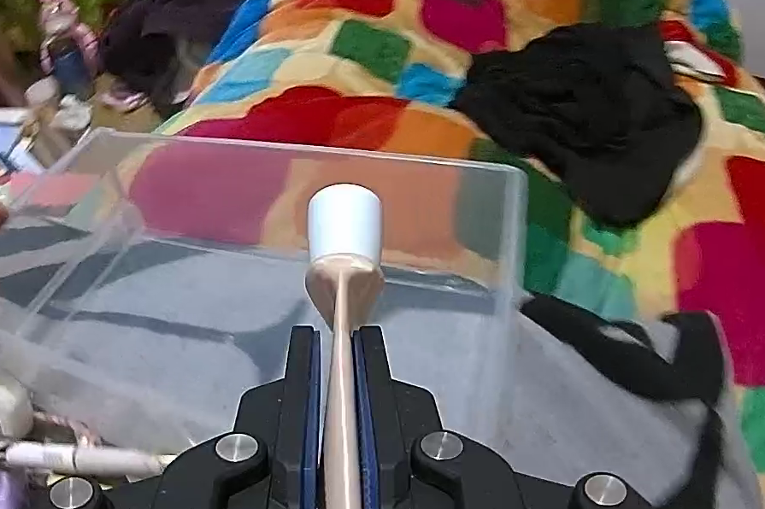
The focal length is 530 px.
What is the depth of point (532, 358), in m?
0.23
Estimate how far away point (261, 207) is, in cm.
30.6
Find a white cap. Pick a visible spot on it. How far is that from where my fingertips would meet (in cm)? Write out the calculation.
Where the fingertips would meet: pixel (330, 359), depth ≈ 12.9 cm
White cap: pixel (344, 212), depth ≈ 15.5 cm
Forward = object depth - fingertip depth = 15.5 - 12.9 = 2.6 cm
Right of the fingertips ≈ 0.4 cm
Down from the fingertips ≈ -3.7 cm
Total distance = √(forward² + right² + down²) = √(2.6² + 0.4² + (-3.7)²) = 4.5 cm
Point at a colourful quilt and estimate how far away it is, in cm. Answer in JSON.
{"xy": [349, 49], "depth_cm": 67.0}
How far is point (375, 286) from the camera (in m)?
0.15
